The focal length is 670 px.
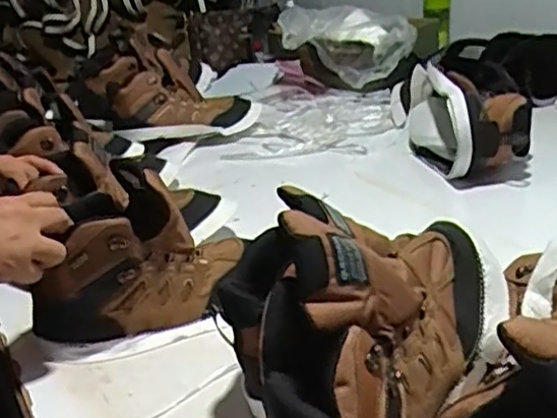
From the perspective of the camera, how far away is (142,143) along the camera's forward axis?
4.009ft

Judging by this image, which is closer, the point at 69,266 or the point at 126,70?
the point at 69,266

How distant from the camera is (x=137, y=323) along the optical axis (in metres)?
0.672

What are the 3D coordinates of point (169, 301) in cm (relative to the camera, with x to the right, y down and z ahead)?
(-11.2, 9.5, 68.1)

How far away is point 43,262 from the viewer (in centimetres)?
61.4

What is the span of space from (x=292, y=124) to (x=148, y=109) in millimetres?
271

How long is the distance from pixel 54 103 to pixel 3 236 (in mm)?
427

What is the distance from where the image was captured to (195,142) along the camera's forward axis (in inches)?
49.32

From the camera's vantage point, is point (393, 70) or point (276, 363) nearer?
point (276, 363)

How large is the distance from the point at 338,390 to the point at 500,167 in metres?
0.677

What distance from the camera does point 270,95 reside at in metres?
1.563

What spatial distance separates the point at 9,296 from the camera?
0.795 m

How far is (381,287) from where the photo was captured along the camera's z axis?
1.574 feet

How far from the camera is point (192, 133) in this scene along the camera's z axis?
4.094 feet

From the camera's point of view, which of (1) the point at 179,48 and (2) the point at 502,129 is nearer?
(2) the point at 502,129

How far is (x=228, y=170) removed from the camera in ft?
3.980

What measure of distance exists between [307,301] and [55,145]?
0.615 m

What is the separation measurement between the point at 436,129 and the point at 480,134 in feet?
0.357

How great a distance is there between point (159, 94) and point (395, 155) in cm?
44.1

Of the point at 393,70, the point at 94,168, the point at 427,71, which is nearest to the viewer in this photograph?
the point at 94,168

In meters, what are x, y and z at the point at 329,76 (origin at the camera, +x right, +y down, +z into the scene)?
(0.124, -0.319, 1.620)

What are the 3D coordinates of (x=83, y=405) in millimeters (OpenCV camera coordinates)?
(-175, 176, 592)

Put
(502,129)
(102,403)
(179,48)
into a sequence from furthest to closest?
(179,48) > (502,129) > (102,403)
